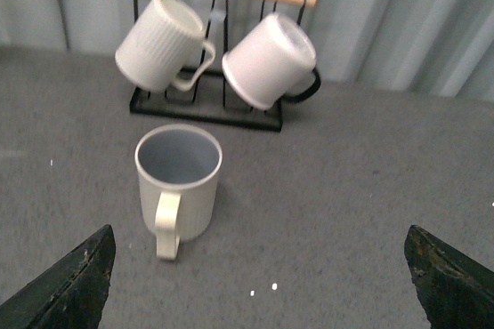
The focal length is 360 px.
Q: How far does the hand have to reach forward to get level with the cup at <178, 156>?
A: 26.0 cm.
Q: Lateral shift needed to align the end effector with the cup at <178, 156>?
A: Left by 5.8 cm.
